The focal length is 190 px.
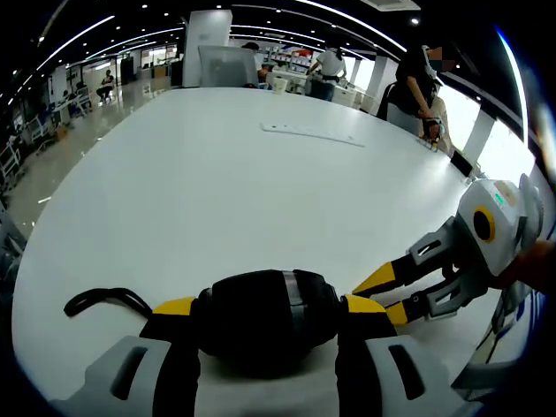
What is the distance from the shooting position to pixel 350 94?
10.426 feet

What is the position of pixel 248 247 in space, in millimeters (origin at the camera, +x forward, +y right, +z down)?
(194, -31, 42)

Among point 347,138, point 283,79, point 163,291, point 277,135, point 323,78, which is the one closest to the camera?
point 163,291

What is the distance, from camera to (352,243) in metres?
0.224

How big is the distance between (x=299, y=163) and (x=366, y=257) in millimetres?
202

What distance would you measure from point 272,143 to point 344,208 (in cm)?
20.4

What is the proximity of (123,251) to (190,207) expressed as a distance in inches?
4.07

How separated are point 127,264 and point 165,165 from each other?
0.183 metres

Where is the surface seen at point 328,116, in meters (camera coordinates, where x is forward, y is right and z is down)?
(0.663, 0.201, -0.369)

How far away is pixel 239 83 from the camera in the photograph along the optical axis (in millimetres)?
1037

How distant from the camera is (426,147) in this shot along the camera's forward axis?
925 mm

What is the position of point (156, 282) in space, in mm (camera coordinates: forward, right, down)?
(143, -117, 71)

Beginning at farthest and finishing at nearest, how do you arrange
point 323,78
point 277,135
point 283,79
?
point 323,78 → point 283,79 → point 277,135

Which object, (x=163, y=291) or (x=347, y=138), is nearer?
(x=163, y=291)

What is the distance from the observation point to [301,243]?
0.210 m

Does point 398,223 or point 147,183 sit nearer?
point 147,183

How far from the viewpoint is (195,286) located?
151mm

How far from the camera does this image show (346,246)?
0.713 feet

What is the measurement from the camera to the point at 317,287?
0.278ft

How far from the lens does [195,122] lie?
41.1 cm

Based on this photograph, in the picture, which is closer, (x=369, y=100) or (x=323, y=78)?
(x=323, y=78)

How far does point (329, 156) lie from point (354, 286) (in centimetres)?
28.5

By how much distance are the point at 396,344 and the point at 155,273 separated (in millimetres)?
198
